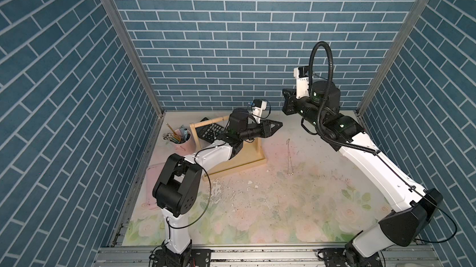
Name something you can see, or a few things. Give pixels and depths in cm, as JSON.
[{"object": "silver chain necklace", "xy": [290, 168], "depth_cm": 99.9}, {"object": "aluminium front rail", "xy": [121, 263], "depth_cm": 76.6}, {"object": "pink pen holder cup", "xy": [182, 141], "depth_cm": 94.4}]
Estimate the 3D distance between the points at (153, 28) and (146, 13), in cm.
6.1
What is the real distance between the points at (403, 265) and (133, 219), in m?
1.004
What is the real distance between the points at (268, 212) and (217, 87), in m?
0.686
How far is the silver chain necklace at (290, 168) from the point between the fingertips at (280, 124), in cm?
26.1
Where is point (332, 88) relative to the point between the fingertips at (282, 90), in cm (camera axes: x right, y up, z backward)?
9.3, -3.1, 19.8
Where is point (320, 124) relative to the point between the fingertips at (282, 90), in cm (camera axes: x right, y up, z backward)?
6.6, -12.0, 18.9
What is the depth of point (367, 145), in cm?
48.7
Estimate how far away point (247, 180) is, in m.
0.952
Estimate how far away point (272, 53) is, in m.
0.985
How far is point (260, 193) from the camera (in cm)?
91.9
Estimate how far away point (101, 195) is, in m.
0.784
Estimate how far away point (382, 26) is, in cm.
90.0
